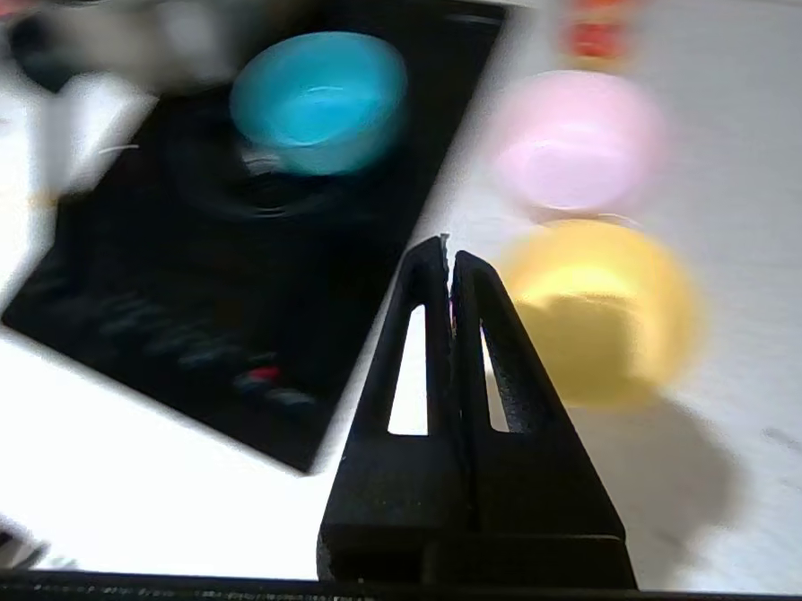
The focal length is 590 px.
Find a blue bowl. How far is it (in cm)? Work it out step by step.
Position in the image: (318, 100)
Edge pixels: (318, 32), (318, 175)
Size in pixels = 175 - 32 = 143 px
True size ≈ 11.6 cm
Distance = focal length * true size / size in pixels = 590 * 11.6 / 143 = 47.9 cm
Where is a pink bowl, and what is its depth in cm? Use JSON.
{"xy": [574, 139], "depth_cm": 44.4}
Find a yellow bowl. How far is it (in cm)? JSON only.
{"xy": [602, 310], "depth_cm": 37.6}
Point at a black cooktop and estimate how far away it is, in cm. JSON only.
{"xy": [188, 296], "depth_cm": 44.4}
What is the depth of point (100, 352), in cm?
43.5
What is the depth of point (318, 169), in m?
0.459
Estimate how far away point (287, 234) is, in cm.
45.4
